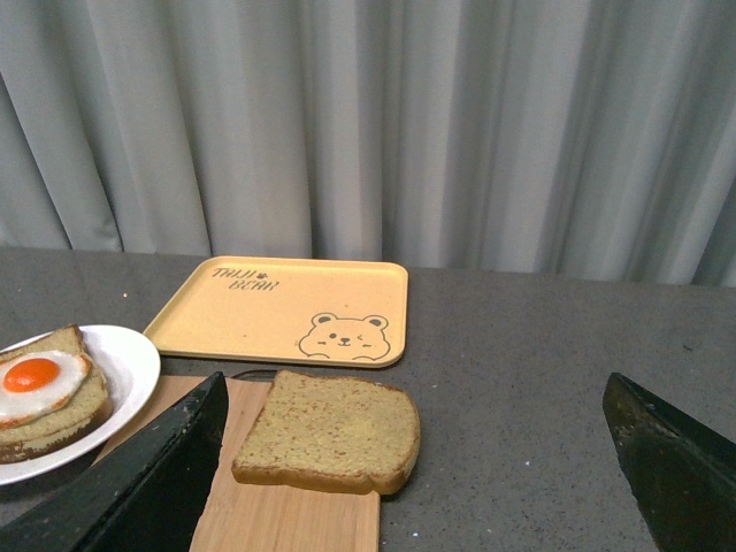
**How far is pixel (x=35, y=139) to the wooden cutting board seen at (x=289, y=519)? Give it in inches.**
24.8 inches.

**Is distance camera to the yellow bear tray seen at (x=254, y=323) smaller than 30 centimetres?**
Nope.

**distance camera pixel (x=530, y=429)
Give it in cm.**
43.1 centimetres.

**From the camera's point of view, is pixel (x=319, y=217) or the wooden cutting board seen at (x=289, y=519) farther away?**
Pixel (x=319, y=217).

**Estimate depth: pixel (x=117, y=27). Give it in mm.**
546 millimetres.

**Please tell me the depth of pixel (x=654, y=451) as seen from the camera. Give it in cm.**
8.3 centimetres.

